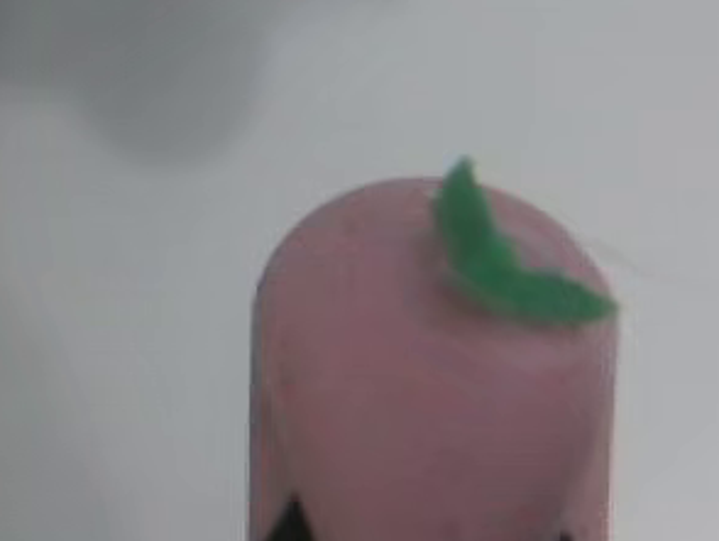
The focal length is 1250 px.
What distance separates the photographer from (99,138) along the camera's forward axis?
1.144ft

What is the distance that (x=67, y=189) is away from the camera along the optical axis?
1.141 feet

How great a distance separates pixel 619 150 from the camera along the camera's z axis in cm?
34.1

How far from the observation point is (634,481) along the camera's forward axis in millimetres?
334

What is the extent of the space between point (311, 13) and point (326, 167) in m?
0.044

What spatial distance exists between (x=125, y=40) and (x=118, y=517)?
130 millimetres

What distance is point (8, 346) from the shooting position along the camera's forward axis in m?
0.345

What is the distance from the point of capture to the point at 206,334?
0.344 metres

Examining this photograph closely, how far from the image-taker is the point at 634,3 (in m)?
0.344

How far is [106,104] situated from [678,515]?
19.1cm

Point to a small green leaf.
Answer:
(502, 265)

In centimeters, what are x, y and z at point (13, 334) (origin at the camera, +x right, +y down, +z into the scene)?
(-9.3, 1.7, 34.5)

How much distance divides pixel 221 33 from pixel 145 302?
77 mm

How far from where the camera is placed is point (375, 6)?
347mm

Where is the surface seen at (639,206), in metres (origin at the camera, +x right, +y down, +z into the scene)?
(0.077, -0.017, 0.340)
